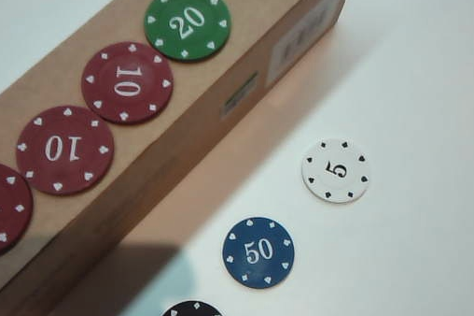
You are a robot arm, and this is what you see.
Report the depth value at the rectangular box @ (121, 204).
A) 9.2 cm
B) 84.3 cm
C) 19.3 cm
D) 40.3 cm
C
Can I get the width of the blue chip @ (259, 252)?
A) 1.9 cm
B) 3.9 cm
B
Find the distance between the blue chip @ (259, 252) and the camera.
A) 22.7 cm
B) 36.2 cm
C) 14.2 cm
A
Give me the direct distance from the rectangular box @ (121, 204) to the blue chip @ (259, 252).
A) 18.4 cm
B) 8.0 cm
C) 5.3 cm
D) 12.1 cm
B
